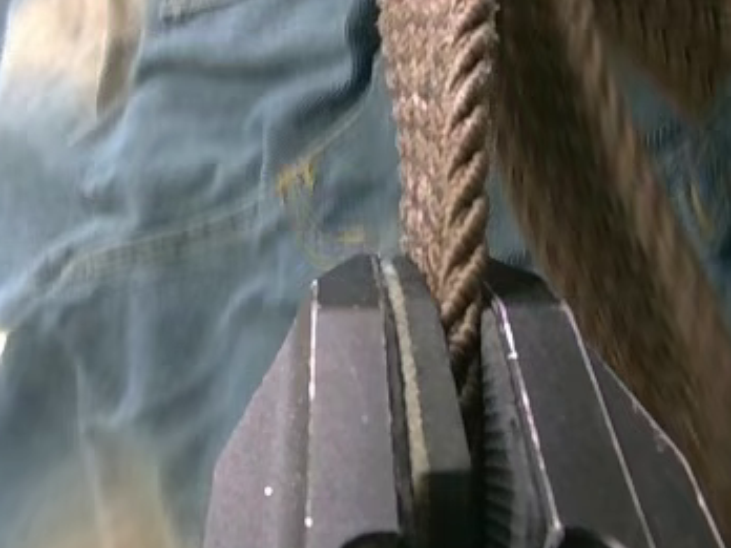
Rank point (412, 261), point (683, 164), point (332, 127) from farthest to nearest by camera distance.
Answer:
point (332, 127) → point (683, 164) → point (412, 261)

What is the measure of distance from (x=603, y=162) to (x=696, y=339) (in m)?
0.03

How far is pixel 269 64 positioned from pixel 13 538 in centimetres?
24.9

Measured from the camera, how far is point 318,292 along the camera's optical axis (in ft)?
0.25

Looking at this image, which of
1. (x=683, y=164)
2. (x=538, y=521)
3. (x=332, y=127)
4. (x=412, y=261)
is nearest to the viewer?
(x=538, y=521)

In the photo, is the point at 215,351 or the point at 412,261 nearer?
the point at 412,261

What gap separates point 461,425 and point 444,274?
17 millimetres

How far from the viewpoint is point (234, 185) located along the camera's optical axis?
0.28 meters

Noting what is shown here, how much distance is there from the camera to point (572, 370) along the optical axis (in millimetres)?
68

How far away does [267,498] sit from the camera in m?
0.06

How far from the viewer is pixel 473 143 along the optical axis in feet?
0.26

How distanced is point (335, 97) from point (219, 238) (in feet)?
0.22

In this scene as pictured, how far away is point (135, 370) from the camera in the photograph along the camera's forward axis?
304 mm

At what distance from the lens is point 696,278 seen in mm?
105

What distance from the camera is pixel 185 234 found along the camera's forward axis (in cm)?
29.3

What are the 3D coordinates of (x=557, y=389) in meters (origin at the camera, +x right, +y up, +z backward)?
(0.016, -0.009, -0.066)

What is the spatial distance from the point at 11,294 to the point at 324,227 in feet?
0.69

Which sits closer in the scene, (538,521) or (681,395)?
(538,521)

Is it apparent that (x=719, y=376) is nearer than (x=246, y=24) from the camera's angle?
Yes

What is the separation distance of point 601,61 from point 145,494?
0.817ft

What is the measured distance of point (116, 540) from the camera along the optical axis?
12.28 inches

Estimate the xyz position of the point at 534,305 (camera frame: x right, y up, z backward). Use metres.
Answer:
(0.015, -0.003, -0.073)

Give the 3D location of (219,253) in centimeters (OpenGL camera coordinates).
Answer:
(-5.1, 0.7, -28.2)
